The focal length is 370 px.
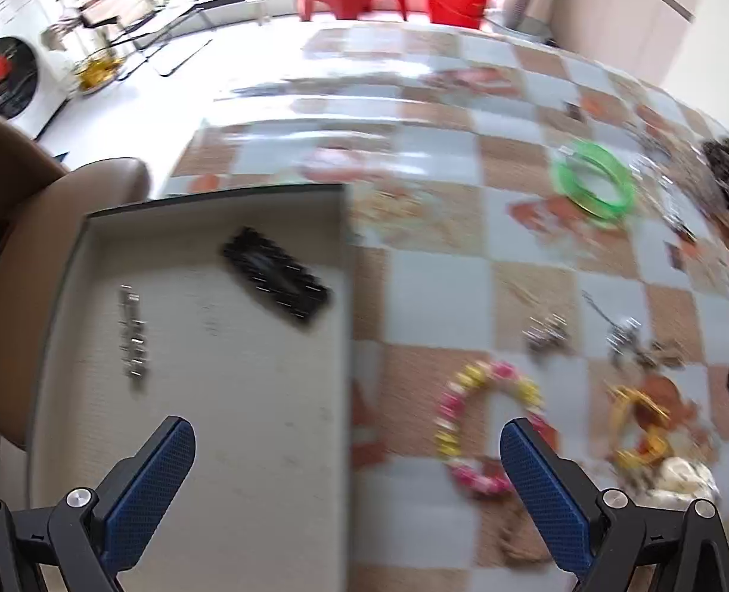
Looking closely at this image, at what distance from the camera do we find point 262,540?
0.533 feet

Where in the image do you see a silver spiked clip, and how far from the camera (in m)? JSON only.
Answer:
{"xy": [132, 337], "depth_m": 0.212}

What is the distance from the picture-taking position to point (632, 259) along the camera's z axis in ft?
0.768

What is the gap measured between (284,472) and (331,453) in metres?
0.028

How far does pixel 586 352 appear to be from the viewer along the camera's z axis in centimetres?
20.5

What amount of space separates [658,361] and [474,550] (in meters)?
0.182

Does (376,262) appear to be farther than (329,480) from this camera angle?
Yes

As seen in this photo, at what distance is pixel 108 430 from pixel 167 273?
11.7 centimetres

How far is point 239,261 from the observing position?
22.5 centimetres

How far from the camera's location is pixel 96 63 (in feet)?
4.661

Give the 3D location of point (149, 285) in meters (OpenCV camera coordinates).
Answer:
(-0.150, -0.009, 0.228)

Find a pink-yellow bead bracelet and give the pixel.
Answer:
(480, 431)

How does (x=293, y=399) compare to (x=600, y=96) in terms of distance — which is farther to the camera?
(x=600, y=96)

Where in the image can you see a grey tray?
[343, 276]

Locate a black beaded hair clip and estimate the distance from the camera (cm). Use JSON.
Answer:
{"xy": [275, 281], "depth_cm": 22.0}

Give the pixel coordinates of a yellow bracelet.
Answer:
[635,425]

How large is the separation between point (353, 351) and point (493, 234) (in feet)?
0.413

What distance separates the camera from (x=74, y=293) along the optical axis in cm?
21.1

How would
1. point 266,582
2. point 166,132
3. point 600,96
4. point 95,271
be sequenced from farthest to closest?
point 166,132 > point 600,96 > point 95,271 > point 266,582

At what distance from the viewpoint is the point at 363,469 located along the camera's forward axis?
18.3 cm

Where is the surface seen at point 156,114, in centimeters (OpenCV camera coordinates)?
(-86.2, -78.2, 123.6)

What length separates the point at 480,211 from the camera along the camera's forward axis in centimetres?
25.2
